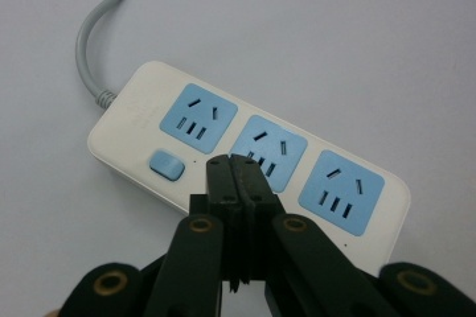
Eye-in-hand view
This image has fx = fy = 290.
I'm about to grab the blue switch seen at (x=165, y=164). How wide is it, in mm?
13 mm

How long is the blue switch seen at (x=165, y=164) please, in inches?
0.7 in

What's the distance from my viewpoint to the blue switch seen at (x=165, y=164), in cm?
15.2 cm

